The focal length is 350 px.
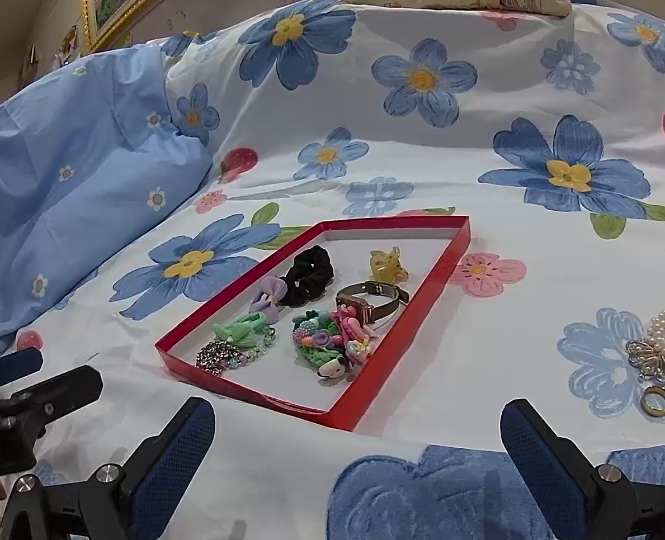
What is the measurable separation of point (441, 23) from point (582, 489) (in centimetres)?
66.3

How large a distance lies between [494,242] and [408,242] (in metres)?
0.104

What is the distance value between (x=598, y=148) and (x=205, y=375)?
2.104 feet

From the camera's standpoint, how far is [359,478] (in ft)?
0.426

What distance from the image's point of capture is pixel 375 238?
17.11 inches

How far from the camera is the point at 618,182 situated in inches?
15.12

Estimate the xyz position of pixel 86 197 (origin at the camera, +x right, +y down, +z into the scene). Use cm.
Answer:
(-53.0, -16.7, 59.4)

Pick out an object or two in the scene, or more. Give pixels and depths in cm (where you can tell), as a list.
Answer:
- small gold ring (655, 398)
- watch (376, 302)
- shallow red tray (406, 320): 23.5 cm

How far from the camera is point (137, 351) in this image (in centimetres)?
32.1

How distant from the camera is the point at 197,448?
3.59 inches

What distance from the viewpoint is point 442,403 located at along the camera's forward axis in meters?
0.188

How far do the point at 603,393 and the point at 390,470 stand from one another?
0.147m

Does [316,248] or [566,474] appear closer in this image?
[566,474]

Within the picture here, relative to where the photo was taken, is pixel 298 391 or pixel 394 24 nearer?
pixel 298 391

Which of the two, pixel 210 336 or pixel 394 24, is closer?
pixel 210 336

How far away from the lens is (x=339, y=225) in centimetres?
46.9

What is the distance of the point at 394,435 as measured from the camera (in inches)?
6.85

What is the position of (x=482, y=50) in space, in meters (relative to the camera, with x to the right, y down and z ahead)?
(0.250, -0.392, 0.469)
